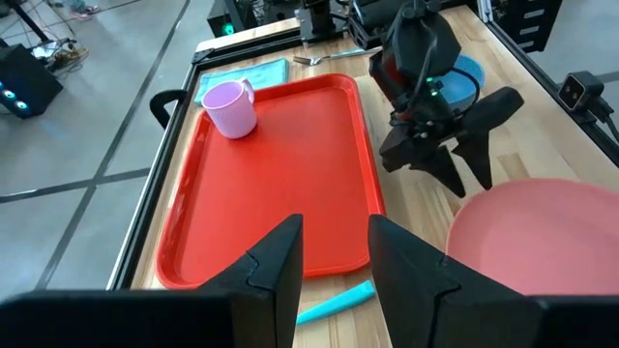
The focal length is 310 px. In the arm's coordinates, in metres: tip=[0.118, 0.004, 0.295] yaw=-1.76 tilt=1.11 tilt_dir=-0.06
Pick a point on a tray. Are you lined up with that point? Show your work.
Tray: at (297, 168)
Where the gripper would land if lowered vertically: below the image
Error right in the image ~ -0.113 m
Error up in the image ~ 0.328 m
Image right, in the arm's axes = (cos(yaw), sin(yaw)) = (cos(-1.76), sin(-1.76)) = (-0.188, -0.982)
Image up, in the arm's axes = (-sin(yaw), cos(yaw)) = (0.982, -0.188)
Move = error right * image right + error up * image up = -0.113 * (-0.188, -0.982) + 0.328 * (0.982, -0.188) = (0.343, 0.049) m
New position = tip + move = (0.118, 0.004) + (0.343, 0.049) = (0.461, 0.053) m
Length of the move = sqrt(0.343**2 + 0.049**2) = 0.346 m
Lined up (within 0.02 m)? 0.346 >= 0.02, so no
